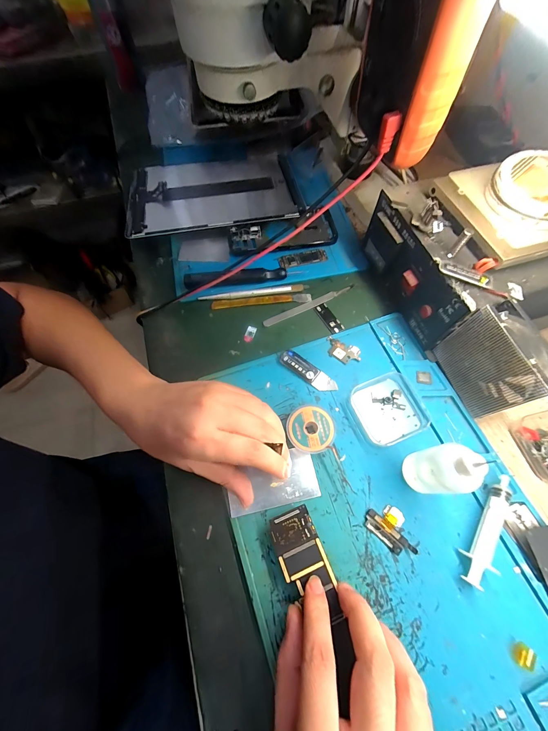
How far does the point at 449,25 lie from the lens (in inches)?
6.02

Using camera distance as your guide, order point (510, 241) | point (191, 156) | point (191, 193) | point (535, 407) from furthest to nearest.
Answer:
point (191, 156), point (191, 193), point (535, 407), point (510, 241)

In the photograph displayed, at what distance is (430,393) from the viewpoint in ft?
0.93

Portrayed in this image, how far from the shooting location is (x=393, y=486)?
0.25 meters

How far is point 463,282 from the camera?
23.6 centimetres

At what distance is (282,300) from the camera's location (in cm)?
33.6

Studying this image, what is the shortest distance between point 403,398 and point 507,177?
211 mm

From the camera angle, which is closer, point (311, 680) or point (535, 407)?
point (311, 680)

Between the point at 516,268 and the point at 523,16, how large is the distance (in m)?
0.37

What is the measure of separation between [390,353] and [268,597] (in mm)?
252

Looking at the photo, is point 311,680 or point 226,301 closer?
point 311,680

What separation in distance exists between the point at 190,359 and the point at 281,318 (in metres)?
0.12

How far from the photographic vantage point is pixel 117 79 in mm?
509

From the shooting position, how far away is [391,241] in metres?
0.29

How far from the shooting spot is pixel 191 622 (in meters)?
0.21

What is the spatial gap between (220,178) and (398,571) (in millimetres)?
519

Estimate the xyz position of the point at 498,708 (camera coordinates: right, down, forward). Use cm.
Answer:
(15.5, 23.6, 19.0)

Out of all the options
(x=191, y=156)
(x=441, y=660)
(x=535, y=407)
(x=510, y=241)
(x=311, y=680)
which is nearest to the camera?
(x=311, y=680)

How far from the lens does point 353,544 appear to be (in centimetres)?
23.0

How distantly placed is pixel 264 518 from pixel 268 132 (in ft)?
1.77

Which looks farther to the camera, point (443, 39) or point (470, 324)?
point (470, 324)

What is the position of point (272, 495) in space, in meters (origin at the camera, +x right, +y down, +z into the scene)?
(-0.002, 0.116, 0.245)

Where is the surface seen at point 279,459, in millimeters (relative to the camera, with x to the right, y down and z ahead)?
(5, 77, 226)
